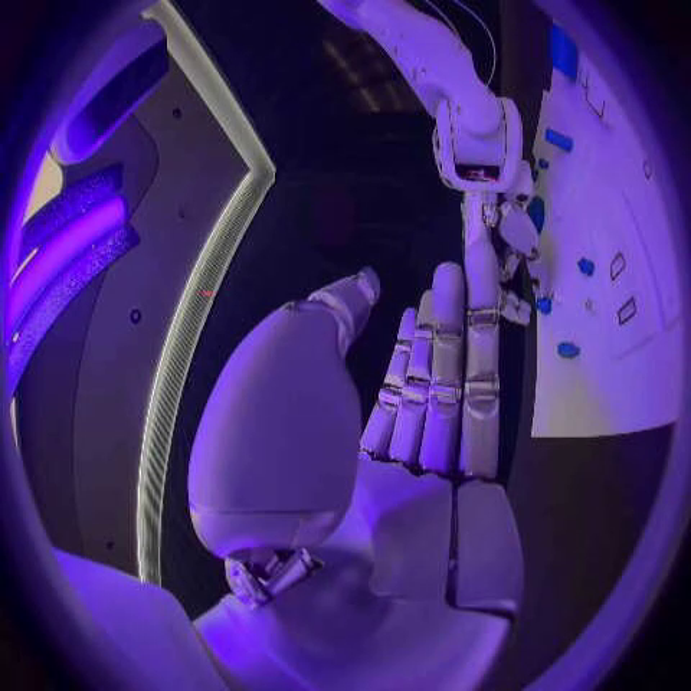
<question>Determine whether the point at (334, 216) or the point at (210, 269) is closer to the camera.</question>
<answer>It looks like the point at (334, 216) is nearer.</answer>
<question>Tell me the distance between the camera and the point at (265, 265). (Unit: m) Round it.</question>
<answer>Depth: 1.1 m.</answer>
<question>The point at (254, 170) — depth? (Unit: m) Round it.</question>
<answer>1.5 m, roughly.</answer>
